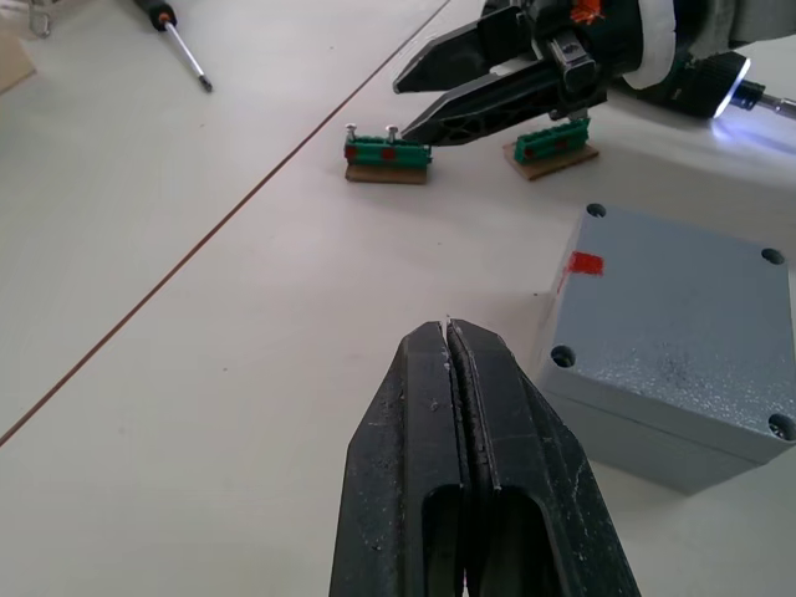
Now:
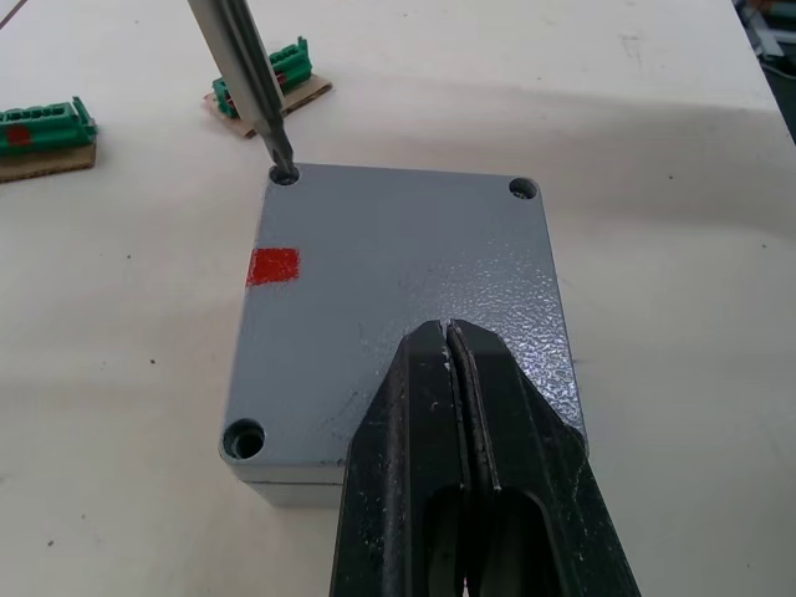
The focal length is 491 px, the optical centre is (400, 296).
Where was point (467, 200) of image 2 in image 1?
[730, 250]
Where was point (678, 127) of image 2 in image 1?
out of view
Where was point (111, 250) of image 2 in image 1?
[430, 240]
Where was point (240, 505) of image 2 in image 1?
hidden
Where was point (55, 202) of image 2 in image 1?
[395, 201]
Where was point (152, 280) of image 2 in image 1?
[456, 265]
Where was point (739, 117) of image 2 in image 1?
out of view
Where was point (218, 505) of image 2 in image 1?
hidden
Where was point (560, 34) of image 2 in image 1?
out of view
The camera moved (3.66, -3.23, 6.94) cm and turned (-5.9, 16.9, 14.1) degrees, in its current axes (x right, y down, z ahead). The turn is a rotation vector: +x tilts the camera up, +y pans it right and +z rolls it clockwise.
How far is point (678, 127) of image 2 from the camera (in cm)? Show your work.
In image 1: out of view, so can't triangulate
Depth by eye ≈ 23.6 cm
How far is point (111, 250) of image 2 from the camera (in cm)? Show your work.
In image 1: (430, 240)
Lens distortion: small
Corrected for the turn = (430, 240) rotated by (5.9, -16.9, -14.1) degrees = (262, 198)
Shift in x = 262 - 111 = 151 px
Pixels from centre = 262 - 400 = -138 px
Depth = (focal length × move right - pixels from centre × move ahead) / shift = (491 × 3.66 - (-138) × 6.94) / 151 = (1797.06 - (-957.72)) / 151 = 2754.78 / 151 = 18.2 cm
